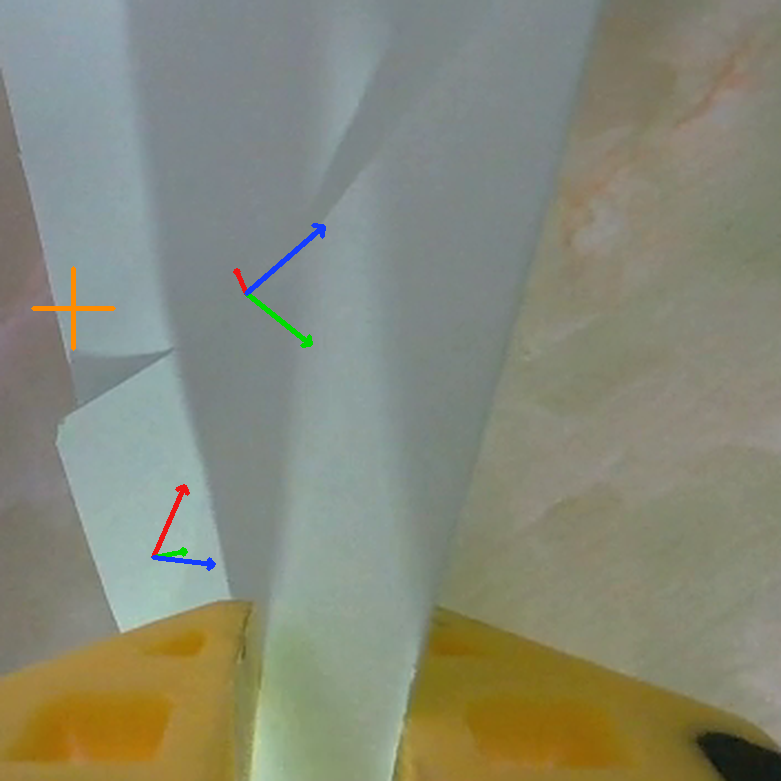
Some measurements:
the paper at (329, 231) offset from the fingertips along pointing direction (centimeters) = 4
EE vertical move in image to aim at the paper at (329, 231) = up
